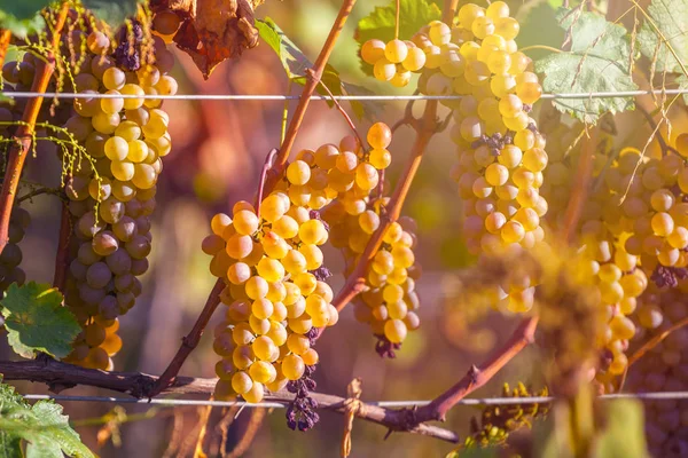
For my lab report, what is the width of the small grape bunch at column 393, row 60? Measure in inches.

Around 1.0 in, I'd say.

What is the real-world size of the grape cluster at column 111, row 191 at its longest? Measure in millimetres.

close to 189 mm

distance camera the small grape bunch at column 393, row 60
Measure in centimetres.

Somewhere near 67.0 cm.

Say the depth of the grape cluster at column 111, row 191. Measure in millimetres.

Its depth is about 668 mm.

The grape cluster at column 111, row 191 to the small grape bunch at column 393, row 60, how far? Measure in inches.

Best guess: 7.2 in.

